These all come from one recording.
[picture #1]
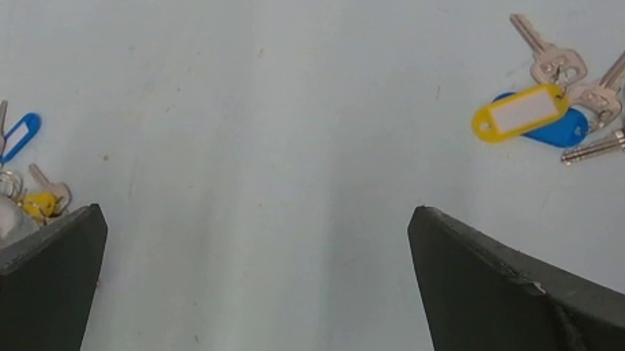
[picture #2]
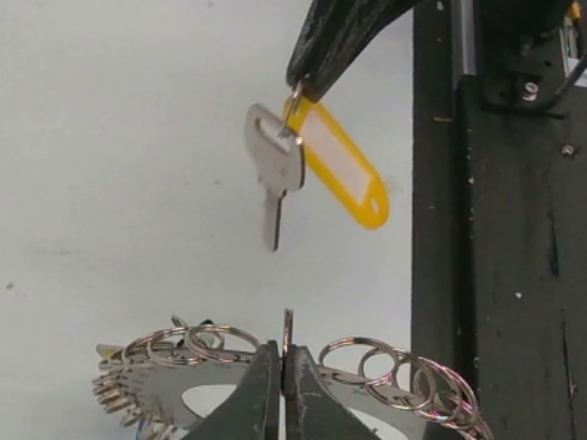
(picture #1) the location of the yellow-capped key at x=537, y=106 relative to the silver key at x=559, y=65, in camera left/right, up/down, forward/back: 0.6 inches to the left, 0.9 inches down and 0.3 inches back
